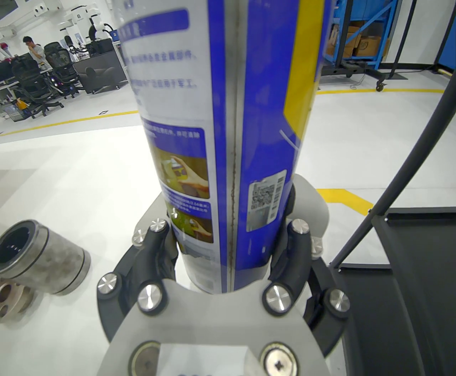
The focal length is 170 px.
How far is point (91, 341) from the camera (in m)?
0.14
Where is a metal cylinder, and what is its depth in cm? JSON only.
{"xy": [38, 259], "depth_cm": 13.5}
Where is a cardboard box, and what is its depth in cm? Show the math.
Location: (368, 47)
Edge pixels: (367, 37), (367, 56)
Apparent size = 56 - 37 = 19 px
True size ≈ 22.5 cm
Distance from the camera = focal length * true size / apparent size = 170 * 22.5 / 19 = 201.3 cm
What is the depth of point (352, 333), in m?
0.44
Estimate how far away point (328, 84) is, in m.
1.92
